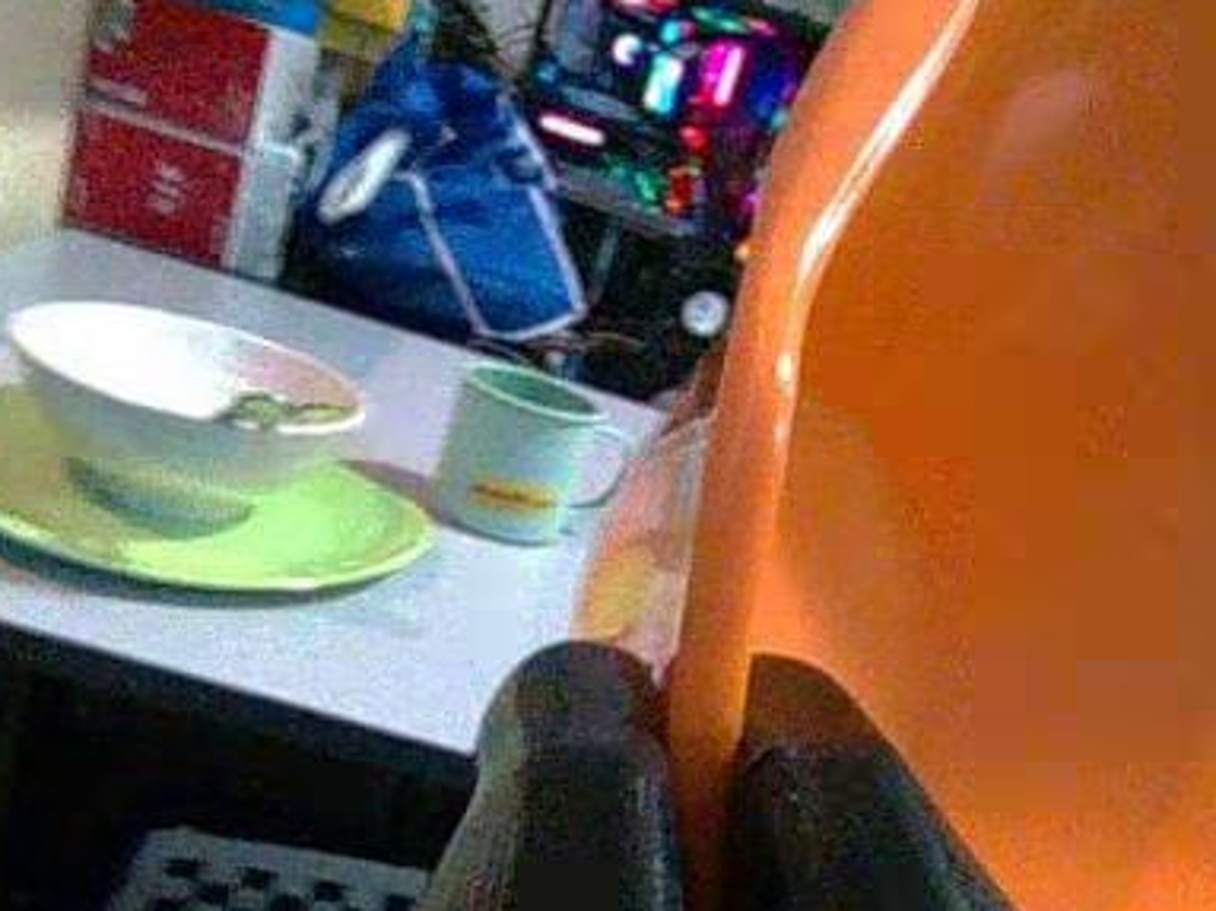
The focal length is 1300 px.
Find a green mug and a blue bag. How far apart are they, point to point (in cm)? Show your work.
Green mug: pixel (522, 436), depth ~ 65.5 cm
Blue bag: pixel (430, 226), depth ~ 114.7 cm
Difference across the image ~ 27.0 cm
Depth difference = 114.7 - 65.5 = 49.2 cm
Straight-line distance = sqrt(difference across the image**2 + depth difference**2) = sqrt(27.0**2 + 49.2**2) = 56.1 cm
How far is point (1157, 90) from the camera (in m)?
0.15
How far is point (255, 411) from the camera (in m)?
0.60
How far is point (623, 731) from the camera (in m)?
0.08
